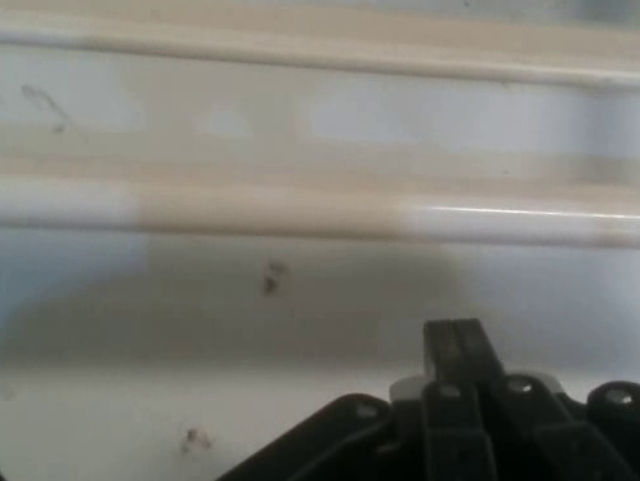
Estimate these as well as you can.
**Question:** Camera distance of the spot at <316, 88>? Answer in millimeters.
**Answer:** Approximately 376mm.

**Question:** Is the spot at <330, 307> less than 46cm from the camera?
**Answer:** yes

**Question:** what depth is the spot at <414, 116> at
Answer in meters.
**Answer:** Maybe 0.378m.

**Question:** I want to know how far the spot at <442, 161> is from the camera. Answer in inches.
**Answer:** About 14.6in.

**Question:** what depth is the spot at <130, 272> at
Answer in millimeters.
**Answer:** The depth is 319mm.

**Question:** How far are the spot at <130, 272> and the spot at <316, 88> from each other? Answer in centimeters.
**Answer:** Roughly 12.8cm in a straight line.

